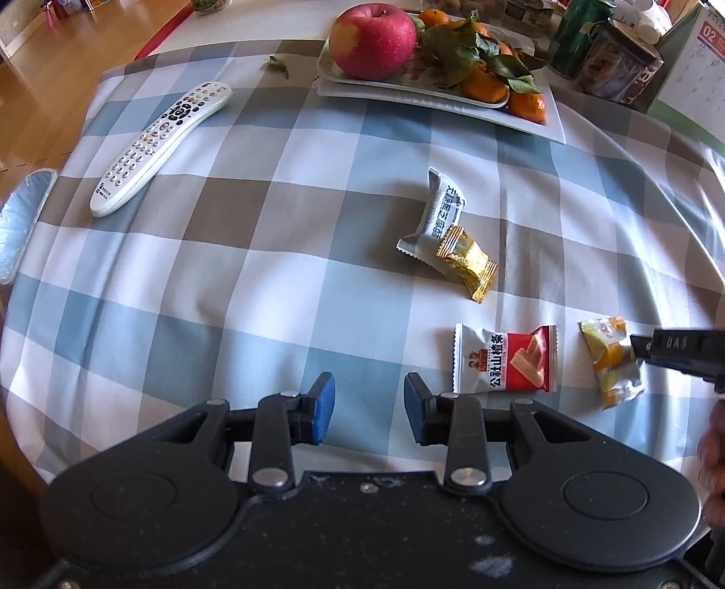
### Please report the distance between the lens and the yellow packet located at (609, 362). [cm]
22.1 cm

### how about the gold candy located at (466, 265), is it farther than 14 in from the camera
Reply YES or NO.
NO

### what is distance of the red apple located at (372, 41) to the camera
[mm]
216 mm

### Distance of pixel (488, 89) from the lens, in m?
0.256 m

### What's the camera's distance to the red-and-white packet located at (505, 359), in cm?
22.1 cm

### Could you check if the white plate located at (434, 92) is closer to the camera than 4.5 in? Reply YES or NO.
NO

